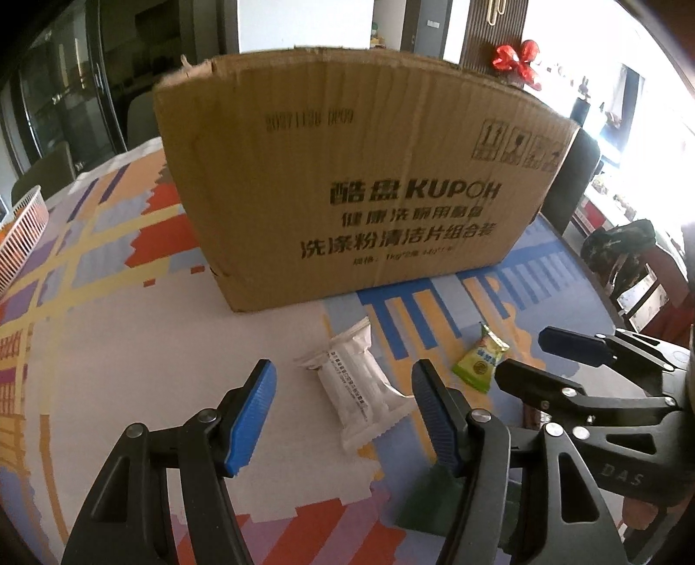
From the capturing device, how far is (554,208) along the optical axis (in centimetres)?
47.9

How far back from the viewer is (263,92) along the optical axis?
6.7 cm

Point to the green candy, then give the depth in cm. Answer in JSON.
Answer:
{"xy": [480, 364], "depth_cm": 15.4}

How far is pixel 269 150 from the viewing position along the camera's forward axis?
0.286 feet

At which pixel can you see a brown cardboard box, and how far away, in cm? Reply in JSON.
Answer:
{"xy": [347, 186], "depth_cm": 11.1}

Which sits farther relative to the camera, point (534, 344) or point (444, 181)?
point (534, 344)

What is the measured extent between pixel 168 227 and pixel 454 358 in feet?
0.95

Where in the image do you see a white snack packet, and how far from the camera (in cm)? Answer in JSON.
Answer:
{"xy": [356, 382], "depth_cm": 13.0}

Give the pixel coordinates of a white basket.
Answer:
(21, 235)

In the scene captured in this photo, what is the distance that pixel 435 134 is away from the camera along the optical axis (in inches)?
3.75

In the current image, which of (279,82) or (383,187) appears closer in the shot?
(279,82)

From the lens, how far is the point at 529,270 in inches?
8.63

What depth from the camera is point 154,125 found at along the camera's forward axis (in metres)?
0.43

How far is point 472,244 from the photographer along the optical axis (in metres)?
0.17

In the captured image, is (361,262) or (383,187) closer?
(383,187)

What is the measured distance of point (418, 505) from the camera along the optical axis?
0.11m

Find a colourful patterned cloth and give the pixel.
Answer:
[108,269]

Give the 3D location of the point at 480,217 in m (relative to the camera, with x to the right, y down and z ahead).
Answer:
(0.087, -0.050, 0.150)

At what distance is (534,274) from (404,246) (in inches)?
6.44

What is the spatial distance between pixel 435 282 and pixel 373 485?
15.3cm

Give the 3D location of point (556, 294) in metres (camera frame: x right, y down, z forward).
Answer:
(0.211, -0.001, 0.205)

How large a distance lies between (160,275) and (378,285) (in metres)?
0.18
